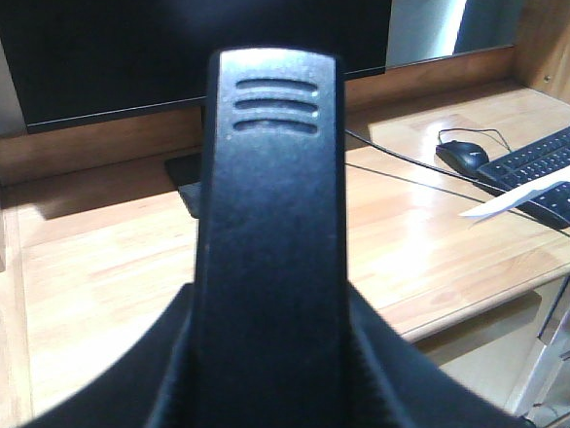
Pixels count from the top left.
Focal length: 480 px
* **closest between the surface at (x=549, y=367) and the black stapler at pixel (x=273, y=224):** black stapler at pixel (x=273, y=224)
